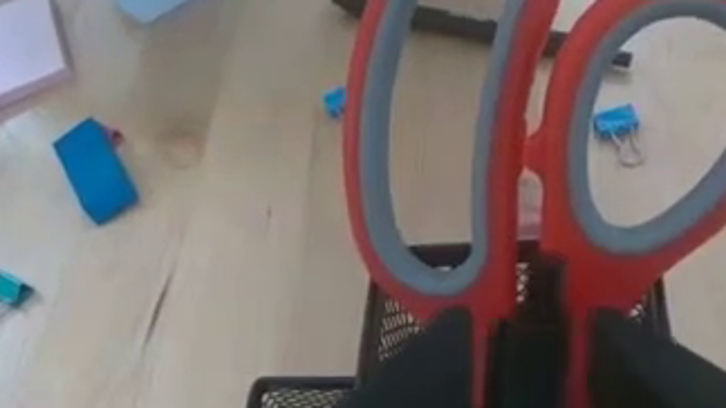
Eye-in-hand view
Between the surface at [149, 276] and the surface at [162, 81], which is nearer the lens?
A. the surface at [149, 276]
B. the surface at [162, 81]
A. the surface at [149, 276]
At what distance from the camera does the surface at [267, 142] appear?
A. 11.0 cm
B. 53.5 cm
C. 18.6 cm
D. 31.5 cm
D. 31.5 cm
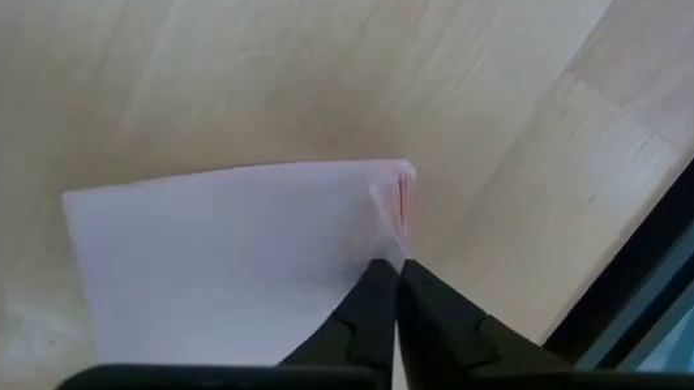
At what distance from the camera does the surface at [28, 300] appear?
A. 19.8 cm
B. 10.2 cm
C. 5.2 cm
B. 10.2 cm
